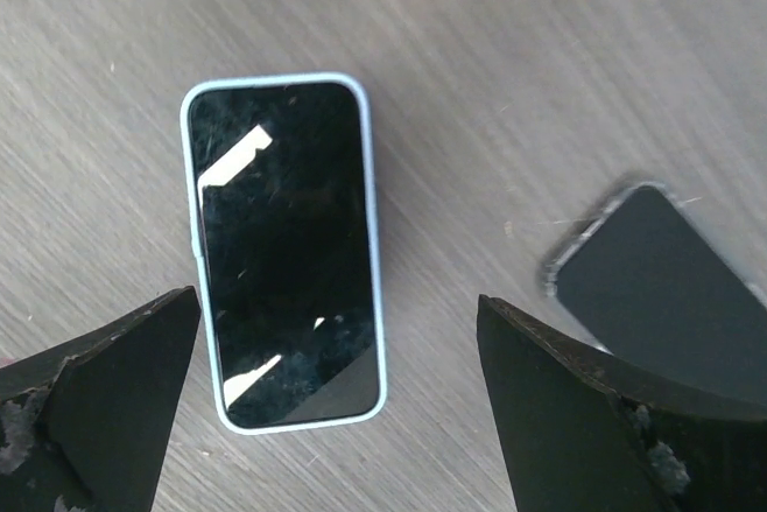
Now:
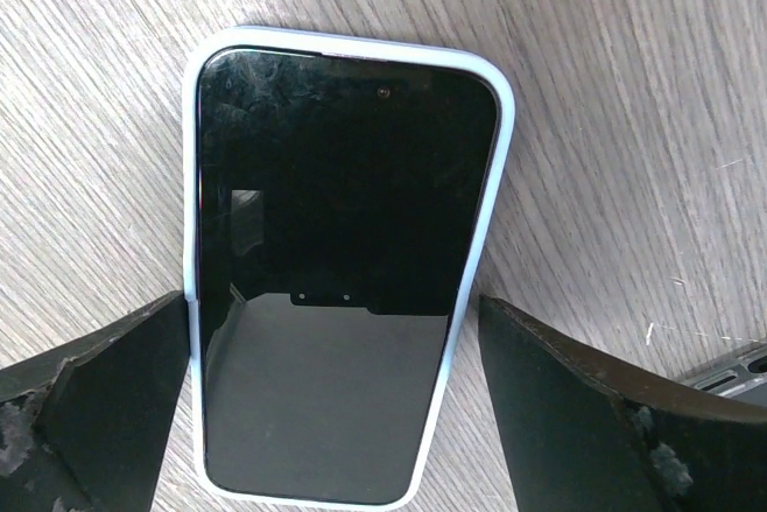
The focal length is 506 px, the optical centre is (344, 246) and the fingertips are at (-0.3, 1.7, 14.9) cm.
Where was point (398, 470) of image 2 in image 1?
[368, 384]
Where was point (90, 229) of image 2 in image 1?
[121, 227]
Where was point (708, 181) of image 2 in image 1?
[497, 121]
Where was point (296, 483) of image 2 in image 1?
[294, 410]
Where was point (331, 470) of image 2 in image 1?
[320, 392]
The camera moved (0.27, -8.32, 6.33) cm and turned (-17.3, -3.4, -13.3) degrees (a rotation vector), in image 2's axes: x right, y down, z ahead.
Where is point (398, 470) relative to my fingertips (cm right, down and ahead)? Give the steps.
In image 1: (368, 384)
Lens distortion: small
Without the rotation = (368, 384) rotated by (17.3, 3.4, 13.3) degrees = (383, 235)
Parallax in y = 235 - 470 = -235 px
Pixels from centre = 235 - 246 = -11 px
Depth = (focal length * move down - pixels from centre * move ahead) / parallax = (506 * (-8.32) - (-11) * 6.33) / (-235) = (-4209.92 - (-69.63)) / (-235) = -4140.29 / (-235) = 17.6 cm
Right of the camera = (x - centre x) * depth / focal length = (398 - 344) * 17.6 / 506 = 1.9 cm
Down from the camera = (y - centre y) * depth / focal length = (470 - 246) * 17.6 / 506 = 7.8 cm
Offset = (right, down, depth) - fingertips = (1.9, 7.8, 17.6) - (-0.3, 1.7, 14.9) = (2.2, 6.1, 2.7) cm
If I closed now, would that point be between the fingertips? no
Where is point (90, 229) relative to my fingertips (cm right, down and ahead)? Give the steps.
In image 1: (121, 227)
Lens distortion: small
Without the rotation = (121, 227) rotated by (17.3, 3.4, 13.3) degrees = (170, 19)
Parallax in y = 19 - 229 = -210 px
Pixels from centre = 19 - 246 = -227 px
Depth = (focal length * move down - pixels from centre * move ahead) / parallax = (506 * (-8.32) - (-227) * 6.33) / (-210) = (-4209.92 - (-1436.91)) / (-210) = -2773.01 / (-210) = 13.2 cm
Right of the camera = (x - centre x) * depth / focal length = (90 - 344) * 13.2 / 506 = -6.6 cm
Down from the camera = (y - centre y) * depth / focal length = (229 - 246) * 13.2 / 506 = -0.4 cm
Offset = (right, down, depth) - fingertips = (-6.6, -0.4, 13.2) - (-0.3, 1.7, 14.9) = (-6.3, -2.1, -1.7) cm
If I closed now, would that point be between the fingertips? no
